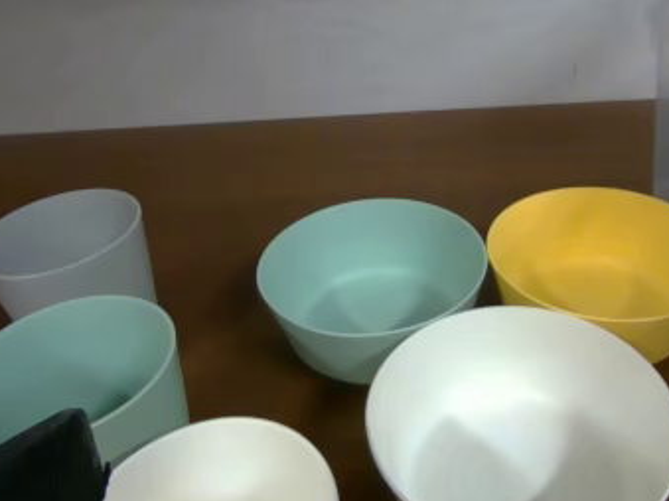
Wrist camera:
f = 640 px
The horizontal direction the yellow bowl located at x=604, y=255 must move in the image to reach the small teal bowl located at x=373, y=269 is left.
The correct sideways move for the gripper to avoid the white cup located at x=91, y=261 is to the right.
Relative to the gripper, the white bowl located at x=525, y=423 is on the right.
